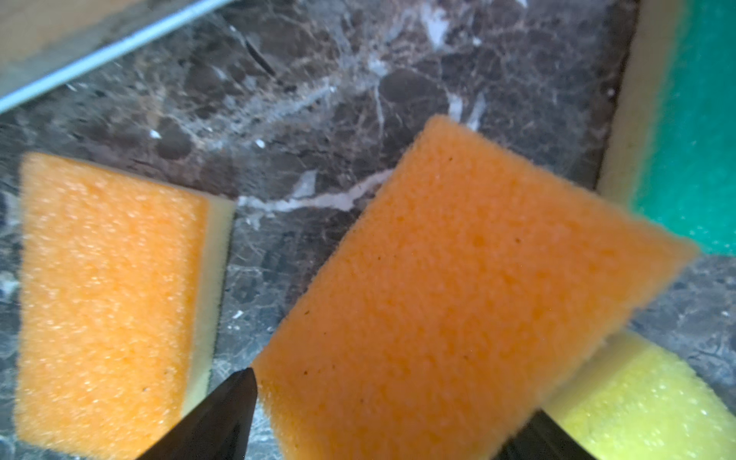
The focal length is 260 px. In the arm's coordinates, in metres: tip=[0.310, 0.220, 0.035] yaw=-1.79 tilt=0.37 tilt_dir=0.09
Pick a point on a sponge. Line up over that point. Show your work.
Sponge: pixel (126, 238)
Spot straight below the gripper: (362, 386)
Error right in the picture ≈ -0.088 m
Error up in the picture ≈ 0.050 m
Picture right, in the arm's axes = (cos(yaw), sin(yaw)) = (cos(-1.79), sin(-1.79)) = (-0.217, -0.976)
Picture up, in the arm's axes = (-sin(yaw), cos(yaw)) = (0.976, -0.217)
Move = error right * picture right + error up * picture up = -0.088 * (-0.217, -0.976) + 0.050 * (0.976, -0.217) = (0.068, 0.075) m
New position = tip + move = (0.310, 0.220) + (0.068, 0.075) = (0.378, 0.295) m
Length of the move = sqrt(0.068^2 + 0.075^2) = 0.101 m
Already lined up (within 0.02 m)? 0.101 >= 0.02, so no
